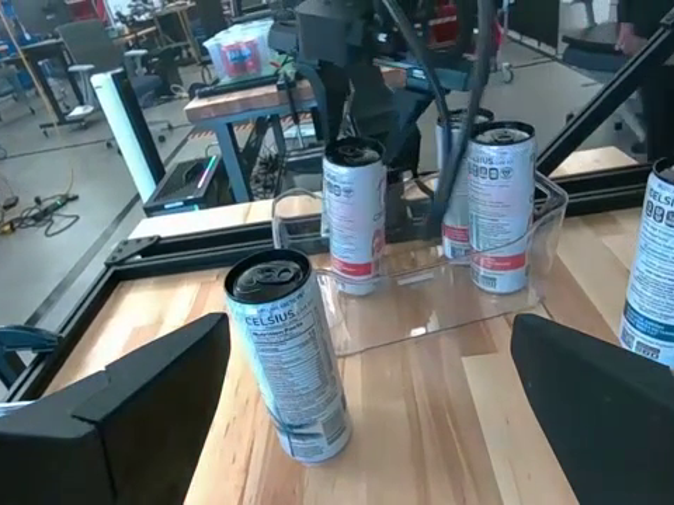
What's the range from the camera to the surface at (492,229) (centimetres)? 41.1 centimetres.
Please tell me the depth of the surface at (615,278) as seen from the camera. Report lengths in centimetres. It's about 44.6 centimetres away.
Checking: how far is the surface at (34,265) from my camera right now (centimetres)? Depth: 269.3 centimetres.
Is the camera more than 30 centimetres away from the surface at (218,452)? Yes.
